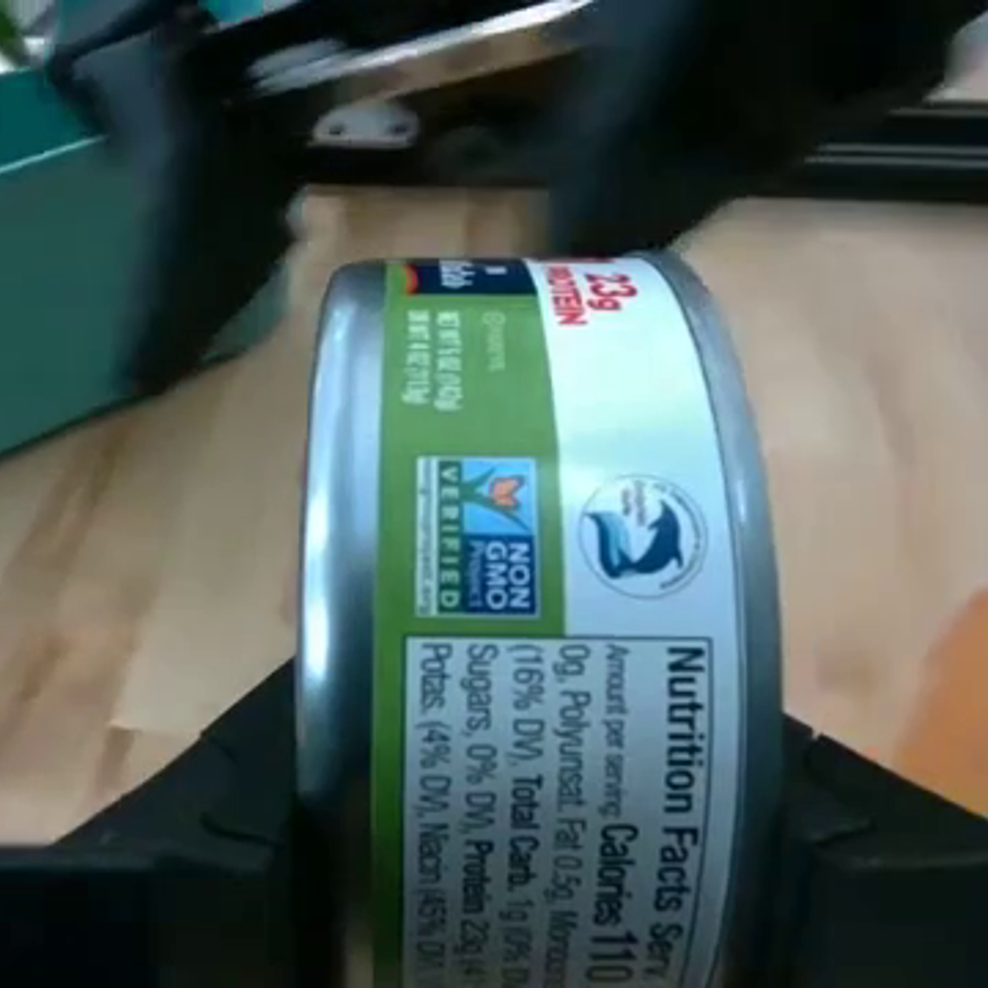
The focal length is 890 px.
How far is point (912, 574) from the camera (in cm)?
30.7
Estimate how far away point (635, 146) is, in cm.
13.1
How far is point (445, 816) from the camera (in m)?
0.061
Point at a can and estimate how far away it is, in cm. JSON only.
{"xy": [539, 629], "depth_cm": 6.1}
